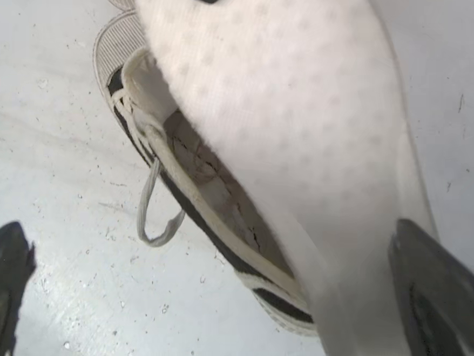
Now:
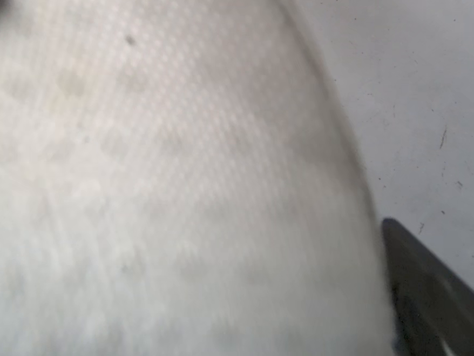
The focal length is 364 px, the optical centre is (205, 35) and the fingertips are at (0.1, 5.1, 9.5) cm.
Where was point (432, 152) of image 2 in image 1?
[451, 116]
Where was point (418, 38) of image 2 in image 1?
[427, 13]
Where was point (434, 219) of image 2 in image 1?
[460, 177]
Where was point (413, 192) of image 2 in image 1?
[437, 155]
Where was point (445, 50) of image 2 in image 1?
[454, 20]
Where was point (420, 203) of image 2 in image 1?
[445, 165]
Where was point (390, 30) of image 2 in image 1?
[399, 9]
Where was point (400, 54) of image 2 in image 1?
[412, 30]
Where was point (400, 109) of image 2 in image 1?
[416, 81]
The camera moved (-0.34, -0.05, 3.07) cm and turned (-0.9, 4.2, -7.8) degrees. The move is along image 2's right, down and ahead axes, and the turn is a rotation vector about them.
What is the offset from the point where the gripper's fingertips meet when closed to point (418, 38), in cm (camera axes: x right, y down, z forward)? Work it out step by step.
Match in image 1: (427, 13)
Lens distortion: small
Corrected for the turn = (427, 13) rotated by (0.9, -4.2, 7.8) degrees = (393, 36)
Disparity in x = 393 - 418 = -25 px
Pixels from centre = 393 - 205 = 188 px
Depth = (focal length * move right - pixels from centre * move ahead) / disparity = (364 * (-0.34) - 188 * 3.07) / (-25) = (-123.76 - 577.16) / (-25) = -700.92 / (-25) = 28.0 cm
Right of the camera = (x - centre x) * depth / focal length = (418 - 205) * 28.0 / 364 = 16.4 cm
Down from the camera = (y - centre y) * depth / focal length = (38 - 35) * 28.0 / 364 = 0.2 cm
From the fingertips = (right, down, depth) - fingertips = (16.4, 0.2, 28.0) - (0.1, 5.1, 9.5) = (16.3, -4.9, 18.5) cm
Between the fingers? no
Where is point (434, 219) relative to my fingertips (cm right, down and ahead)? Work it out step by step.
Match in image 1: (460, 177)
Lens distortion: small
Corrected for the turn = (460, 177) rotated by (0.9, -4.2, 7.8) degrees = (401, 194)
Disparity in x = 401 - 434 = -33 px
Pixels from centre = 401 - 205 = 196 px
Depth = (focal length * move right - pixels from centre * move ahead) / disparity = (364 * (-0.34) - 196 * 3.07) / (-33) = (-123.76 - 601.72) / (-33) = -725.48 / (-33) = 22.0 cm
Right of the camera: about 13.9 cm
Down from the camera: about 10.4 cm
From the fingertips = (right, down, depth) - fingertips = (13.9, 10.4, 22.0) - (0.1, 5.1, 9.5) = (13.8, 5.3, 12.5) cm
Between the fingers? no
